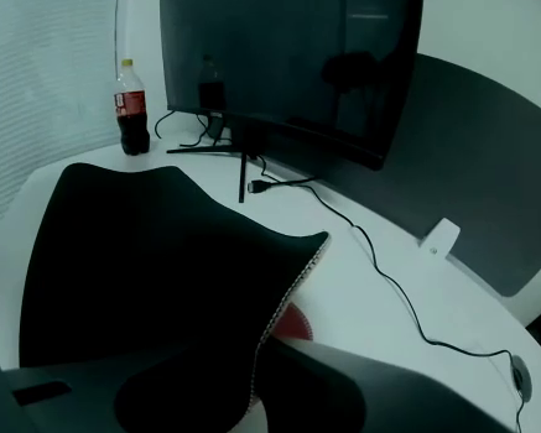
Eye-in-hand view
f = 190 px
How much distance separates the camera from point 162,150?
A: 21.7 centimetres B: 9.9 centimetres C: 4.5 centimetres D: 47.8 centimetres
D
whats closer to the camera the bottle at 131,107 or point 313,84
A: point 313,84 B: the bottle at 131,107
A
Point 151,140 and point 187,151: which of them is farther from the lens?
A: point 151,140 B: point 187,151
A
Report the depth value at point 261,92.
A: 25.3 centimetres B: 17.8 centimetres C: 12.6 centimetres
A
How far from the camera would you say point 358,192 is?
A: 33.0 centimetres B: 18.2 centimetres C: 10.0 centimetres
A
